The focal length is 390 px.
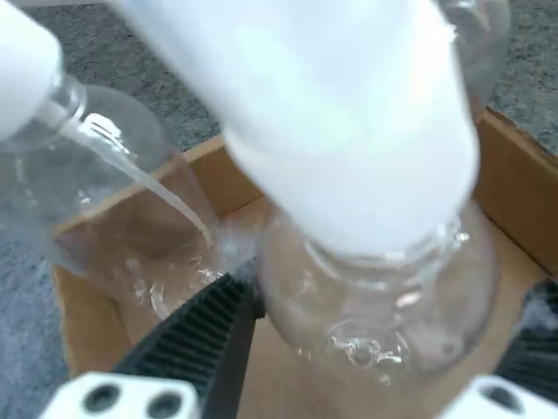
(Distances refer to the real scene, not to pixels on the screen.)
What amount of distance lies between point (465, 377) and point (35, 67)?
14.3 centimetres

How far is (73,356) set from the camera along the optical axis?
4.59 inches

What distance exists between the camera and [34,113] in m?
0.070

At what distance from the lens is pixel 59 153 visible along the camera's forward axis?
0.081 meters

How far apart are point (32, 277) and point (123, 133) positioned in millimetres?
129

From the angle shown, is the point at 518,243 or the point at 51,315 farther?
the point at 51,315

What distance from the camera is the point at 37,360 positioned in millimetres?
159

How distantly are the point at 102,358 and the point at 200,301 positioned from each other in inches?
2.13

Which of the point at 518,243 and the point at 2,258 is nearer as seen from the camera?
the point at 518,243

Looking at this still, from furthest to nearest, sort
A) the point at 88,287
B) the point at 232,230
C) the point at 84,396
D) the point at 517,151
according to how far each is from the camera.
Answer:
the point at 232,230 → the point at 88,287 → the point at 517,151 → the point at 84,396

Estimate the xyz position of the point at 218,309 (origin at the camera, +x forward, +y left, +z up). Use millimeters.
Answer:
(100, 15, -26)

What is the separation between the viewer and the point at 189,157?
0.147 metres

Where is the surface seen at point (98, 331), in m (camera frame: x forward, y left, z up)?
(0.138, 0.063, -0.043)

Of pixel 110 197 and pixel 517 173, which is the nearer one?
pixel 110 197

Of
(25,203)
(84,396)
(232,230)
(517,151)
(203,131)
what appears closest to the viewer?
(84,396)

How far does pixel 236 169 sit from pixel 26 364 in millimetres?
116

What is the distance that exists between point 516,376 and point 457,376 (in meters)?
0.063

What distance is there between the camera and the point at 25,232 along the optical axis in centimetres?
9.2

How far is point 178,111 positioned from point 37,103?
0.529ft

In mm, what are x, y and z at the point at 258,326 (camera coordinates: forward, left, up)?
(149, 8, -44)

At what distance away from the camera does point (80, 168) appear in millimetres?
86

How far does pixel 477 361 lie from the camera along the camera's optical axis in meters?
0.131

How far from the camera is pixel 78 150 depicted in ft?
0.272
